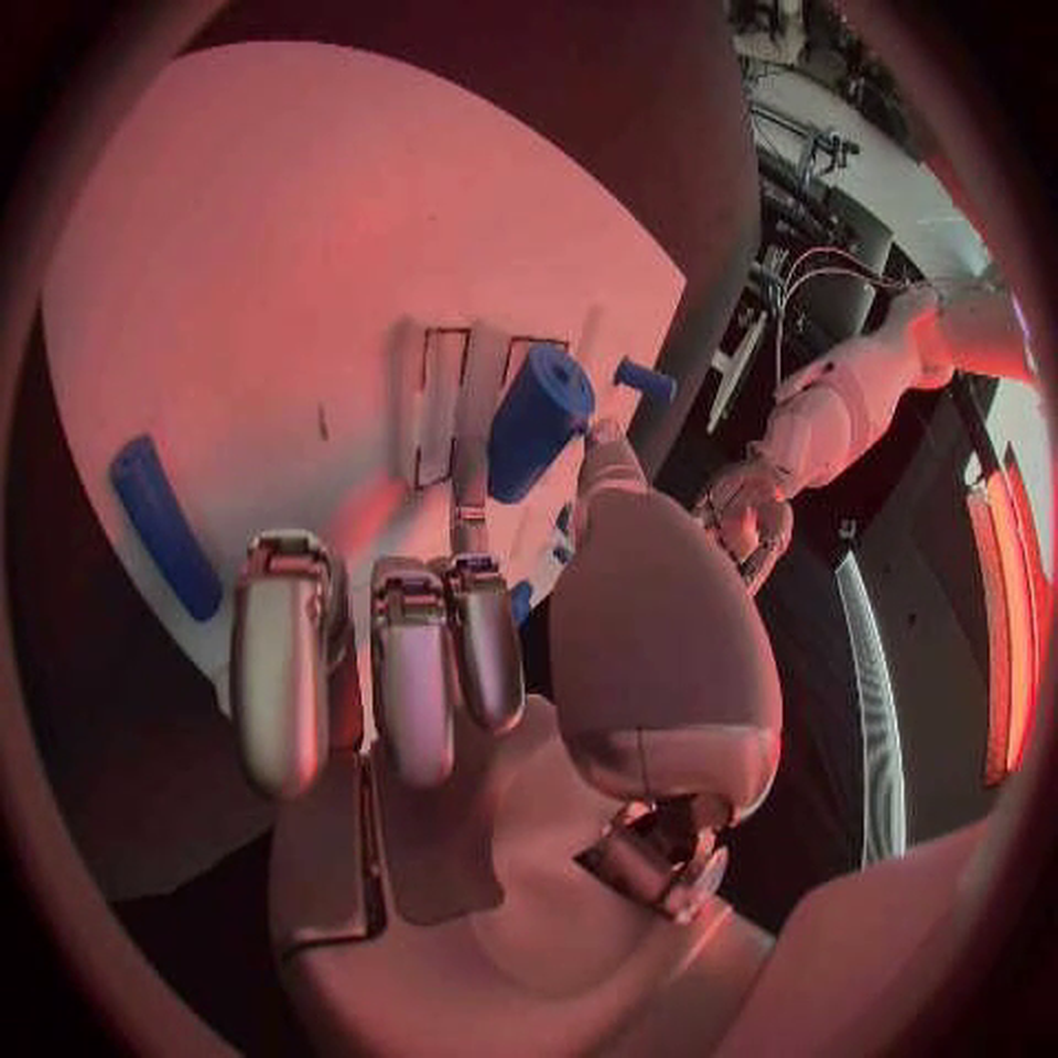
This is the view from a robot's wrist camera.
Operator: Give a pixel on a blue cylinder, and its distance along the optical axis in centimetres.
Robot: column 536, row 417, 11.2 cm
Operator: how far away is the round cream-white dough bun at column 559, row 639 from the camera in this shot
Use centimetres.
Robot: I'd need a view that shows the round cream-white dough bun, and this one doesn't.
